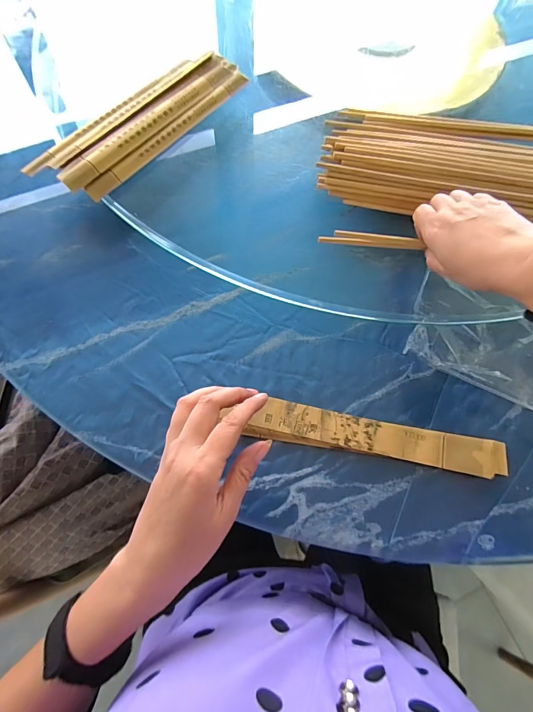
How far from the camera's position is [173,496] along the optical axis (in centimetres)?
25.3

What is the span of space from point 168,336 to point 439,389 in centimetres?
28.8

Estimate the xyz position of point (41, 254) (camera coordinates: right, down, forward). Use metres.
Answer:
(-0.255, -0.115, 0.426)

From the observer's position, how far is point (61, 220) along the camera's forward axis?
1.478 ft

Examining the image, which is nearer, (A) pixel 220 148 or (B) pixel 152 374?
(B) pixel 152 374

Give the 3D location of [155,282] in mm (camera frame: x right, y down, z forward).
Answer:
(-125, -82, 420)

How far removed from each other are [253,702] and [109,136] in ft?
1.679

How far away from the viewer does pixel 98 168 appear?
1.332 ft

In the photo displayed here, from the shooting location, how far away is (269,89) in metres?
0.488

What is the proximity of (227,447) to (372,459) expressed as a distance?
0.162 meters

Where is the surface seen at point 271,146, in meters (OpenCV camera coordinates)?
(0.006, -0.256, 0.458)

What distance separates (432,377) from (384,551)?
17.5cm

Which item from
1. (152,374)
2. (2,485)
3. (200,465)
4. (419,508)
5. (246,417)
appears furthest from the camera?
(2,485)

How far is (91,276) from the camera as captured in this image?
41.9 cm

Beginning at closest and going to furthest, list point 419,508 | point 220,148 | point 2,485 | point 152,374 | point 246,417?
point 246,417 → point 419,508 → point 152,374 → point 220,148 → point 2,485

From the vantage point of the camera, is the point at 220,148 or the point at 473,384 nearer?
the point at 473,384

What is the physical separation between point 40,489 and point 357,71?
73.9 cm

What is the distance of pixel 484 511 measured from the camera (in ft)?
1.133

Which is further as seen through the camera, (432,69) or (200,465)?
(432,69)

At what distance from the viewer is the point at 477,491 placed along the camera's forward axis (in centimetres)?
34.9

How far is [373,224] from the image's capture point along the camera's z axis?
0.436m

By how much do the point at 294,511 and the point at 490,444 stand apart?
0.647 feet

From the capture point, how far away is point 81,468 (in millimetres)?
568
